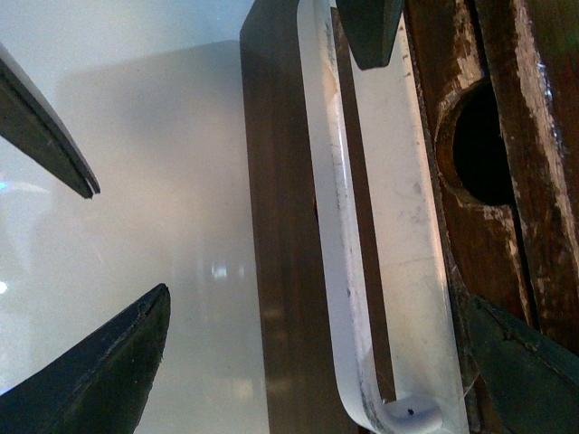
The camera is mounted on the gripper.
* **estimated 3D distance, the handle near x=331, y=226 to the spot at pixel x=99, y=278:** 18.0 centimetres
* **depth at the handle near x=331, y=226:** 11.8 centimetres
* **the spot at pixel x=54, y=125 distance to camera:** 8.9 centimetres
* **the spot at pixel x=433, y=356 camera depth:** 11.7 centimetres
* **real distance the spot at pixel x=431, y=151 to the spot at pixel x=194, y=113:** 21.0 centimetres
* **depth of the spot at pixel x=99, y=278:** 23.1 centimetres
